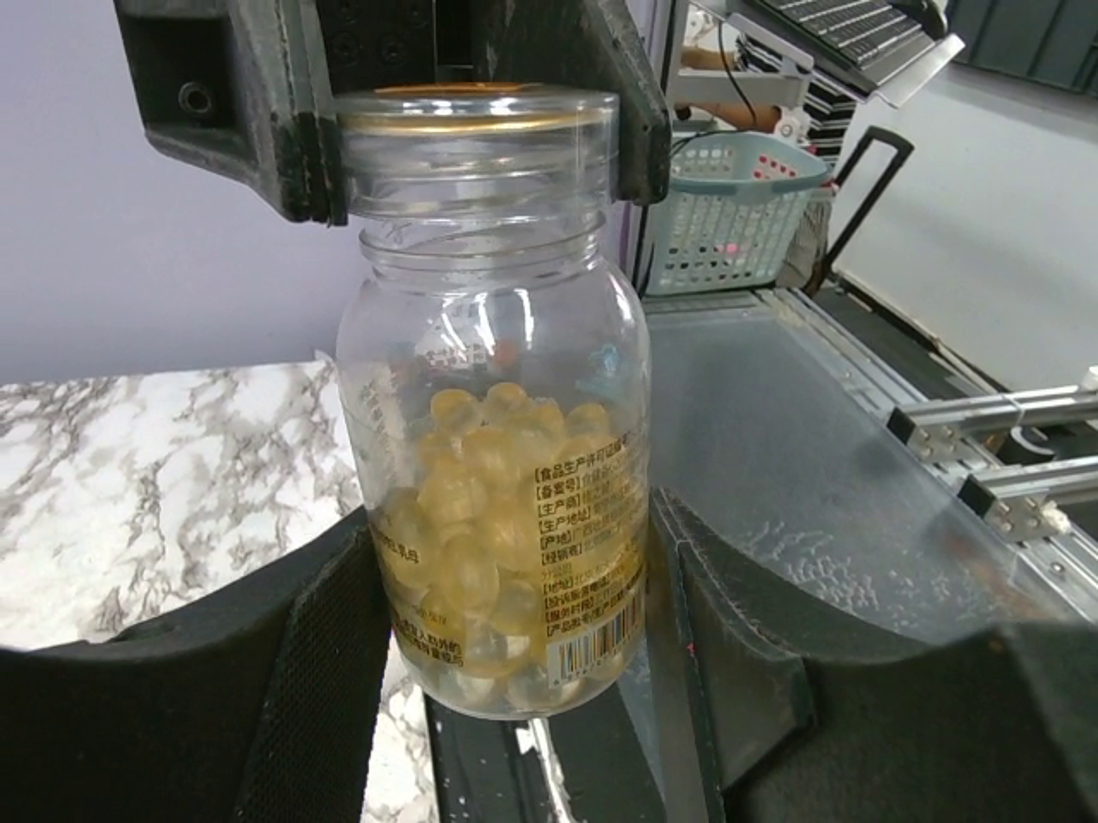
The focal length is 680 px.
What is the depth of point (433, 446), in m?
0.095
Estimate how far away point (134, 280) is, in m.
0.683
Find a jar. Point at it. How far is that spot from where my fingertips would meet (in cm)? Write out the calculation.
Where the fingertips would meet: at (522, 504), depth: about 14.9 cm
Jar: at (493, 347), depth: about 9.1 cm
Forward = object depth - fingertip depth = 9.1 - 14.9 = -5.8 cm
Right of the fingertips: about -0.1 cm
Down from the fingertips: about -2.8 cm
Straight-line distance = sqrt(forward^2 + right^2 + down^2) = sqrt((-5.8)^2 + (-0.1)^2 + (-2.8)^2) = 6.4 cm
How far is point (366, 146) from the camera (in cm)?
8.0
